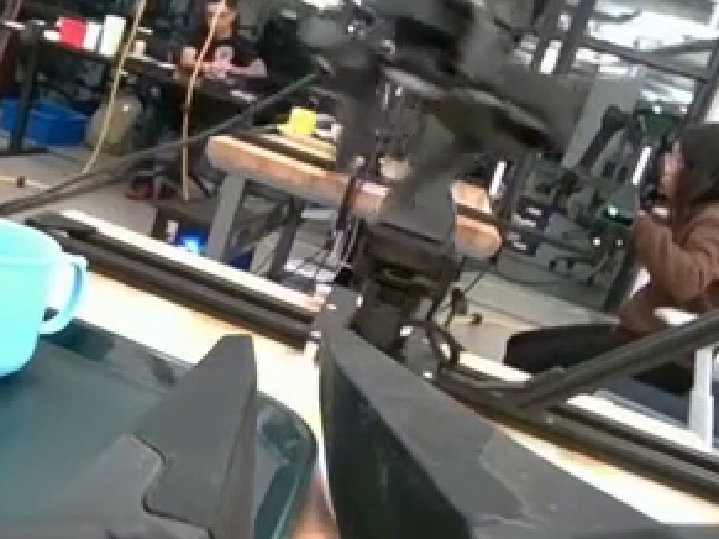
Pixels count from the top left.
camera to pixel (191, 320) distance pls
Its depth is about 29.6 inches.
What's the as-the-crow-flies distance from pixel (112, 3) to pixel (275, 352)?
About 169.0 inches apart.
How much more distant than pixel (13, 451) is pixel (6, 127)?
About 164.2 inches further away.
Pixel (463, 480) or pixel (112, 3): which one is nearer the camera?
Should be pixel (463, 480).
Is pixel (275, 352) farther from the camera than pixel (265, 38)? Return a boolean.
false
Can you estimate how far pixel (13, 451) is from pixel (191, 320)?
Approximately 12.5 inches.
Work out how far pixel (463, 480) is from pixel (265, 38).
Best guess: 173.4 inches.
